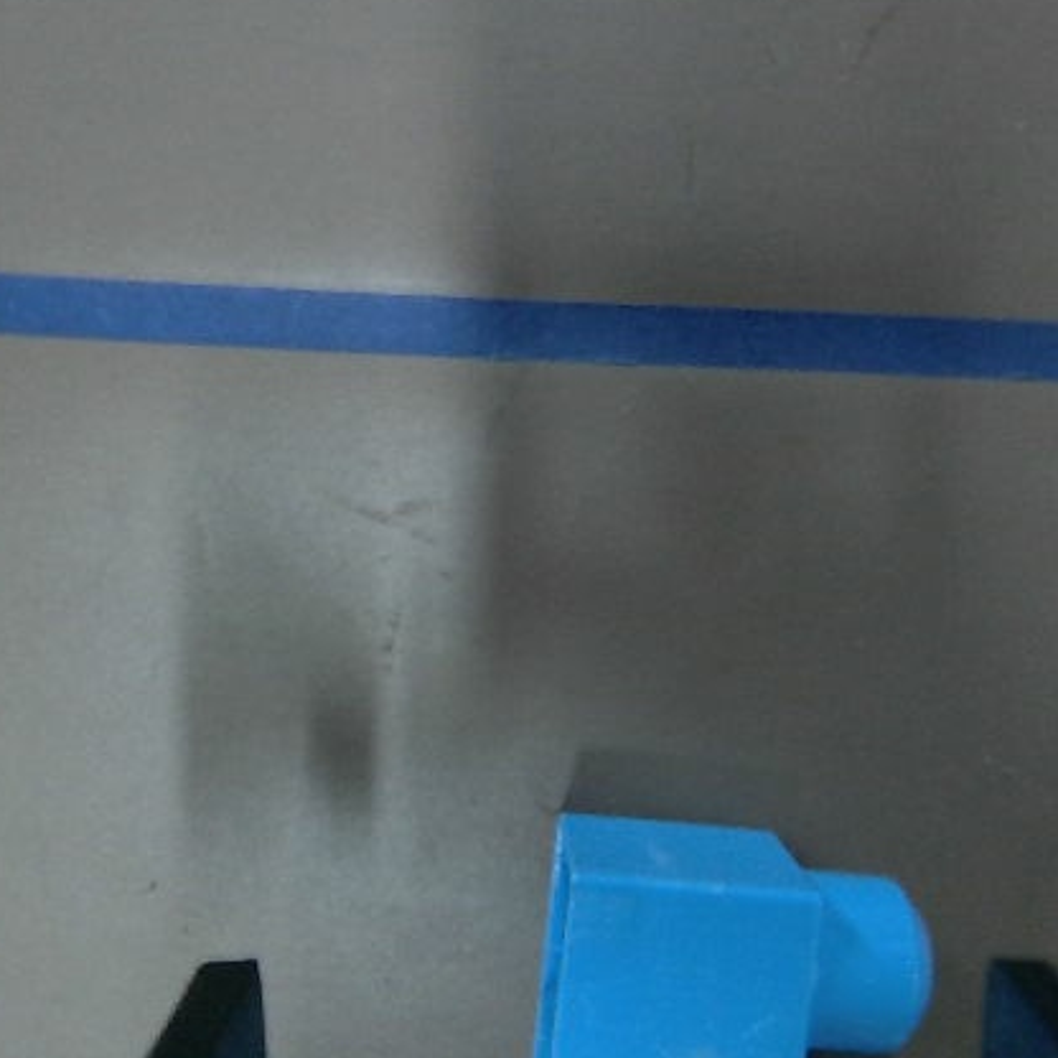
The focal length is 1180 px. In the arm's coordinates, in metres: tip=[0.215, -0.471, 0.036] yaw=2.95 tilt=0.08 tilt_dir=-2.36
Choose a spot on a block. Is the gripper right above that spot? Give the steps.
Block: pixel (713, 995)
Spot straight below the gripper: (622, 946)
Gap right in the image ≈ 0.013 m
Gap up in the image ≈ -0.008 m
Image right, in the arm's axes = (cos(yaw), sin(yaw)) = (cos(2.95), sin(2.95)) = (-0.982, 0.190)
Image up, in the arm's axes = (-sin(yaw), cos(yaw)) = (-0.190, -0.982)
Move = gap right × image right + gap up × image up = 0.013 × (-0.982, 0.190) + (-0.008) × (-0.190, -0.982) = (-0.011, 0.010) m
New position = tip + move = (0.215, -0.471) + (-0.011, 0.010) = (0.204, -0.461) m
Length of the move = √((-0.011)² + 0.010²) = 0.015 m
Lined up (within 0.02 m)? 0.015 < 0.02, so yes
